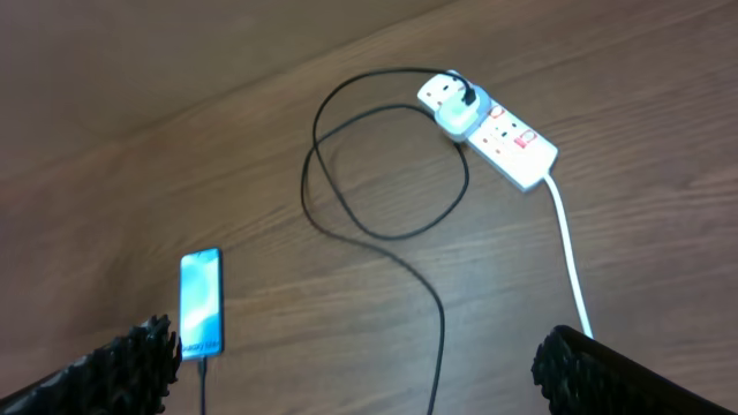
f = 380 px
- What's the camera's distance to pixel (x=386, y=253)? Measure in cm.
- About 50.7 centimetres
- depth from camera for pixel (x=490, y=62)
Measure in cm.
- About 54.0 centimetres
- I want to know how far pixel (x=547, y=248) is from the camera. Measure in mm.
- About 446 millimetres
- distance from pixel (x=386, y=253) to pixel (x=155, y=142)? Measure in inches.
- About 20.2 inches
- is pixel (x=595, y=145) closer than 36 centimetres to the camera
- No
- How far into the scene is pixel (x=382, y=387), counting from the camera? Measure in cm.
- About 46.0 centimetres
